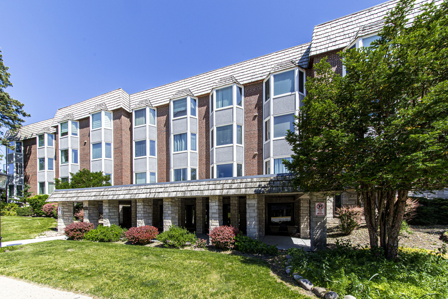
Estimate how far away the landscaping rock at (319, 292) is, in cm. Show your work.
Edge pixels: (312, 289), (326, 289)
Real size: about 32.8 cm
Size in pixels = 326 - 312 = 14 px
Focal length: about 220 px
Distance from the camera = focal length * real size / size in pixels = 220 * 32.8 / 14 = 515.4 cm
